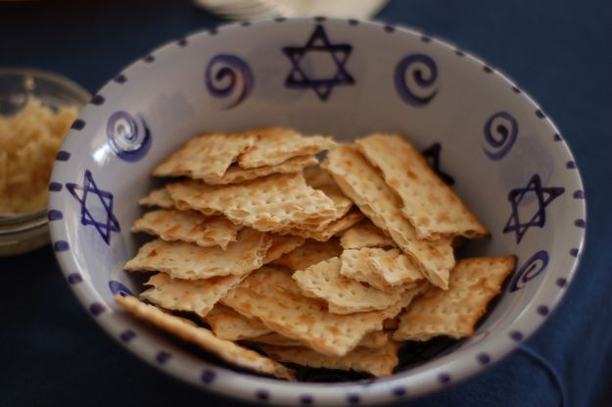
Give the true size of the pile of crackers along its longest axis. Approximately 19.1 cm.
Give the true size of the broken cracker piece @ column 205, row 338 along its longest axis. Approximately 8.7 cm.
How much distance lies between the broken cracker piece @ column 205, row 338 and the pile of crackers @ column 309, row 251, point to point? Approximately 9.4 cm.
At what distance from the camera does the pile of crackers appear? Approximately 51.2 cm.
